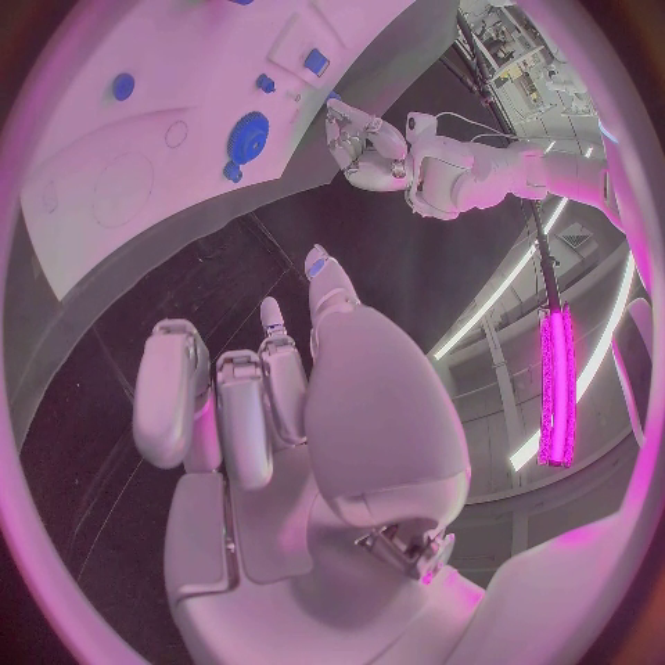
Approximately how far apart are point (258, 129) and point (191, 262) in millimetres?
651

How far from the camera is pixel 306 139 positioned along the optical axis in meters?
0.282

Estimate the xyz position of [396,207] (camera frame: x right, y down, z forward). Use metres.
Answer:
(0.360, -0.505, 0.831)

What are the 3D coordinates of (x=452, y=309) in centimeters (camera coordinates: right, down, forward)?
(82.9, -11.6, 106.3)

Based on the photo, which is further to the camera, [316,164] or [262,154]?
[316,164]

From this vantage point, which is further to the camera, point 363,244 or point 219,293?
point 363,244

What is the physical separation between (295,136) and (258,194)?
11.5 cm

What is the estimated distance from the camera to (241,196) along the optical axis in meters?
0.269

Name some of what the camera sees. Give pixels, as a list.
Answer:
- board [137, 208]

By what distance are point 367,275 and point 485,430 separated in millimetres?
2531

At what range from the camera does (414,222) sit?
2.811 feet

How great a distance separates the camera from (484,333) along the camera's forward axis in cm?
207.7

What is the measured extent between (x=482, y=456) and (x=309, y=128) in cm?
304.7

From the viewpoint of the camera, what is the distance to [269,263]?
0.890 m

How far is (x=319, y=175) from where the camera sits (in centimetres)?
50.3

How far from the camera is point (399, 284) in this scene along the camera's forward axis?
102.0 centimetres

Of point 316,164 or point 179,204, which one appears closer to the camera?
point 179,204

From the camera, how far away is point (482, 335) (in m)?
2.095
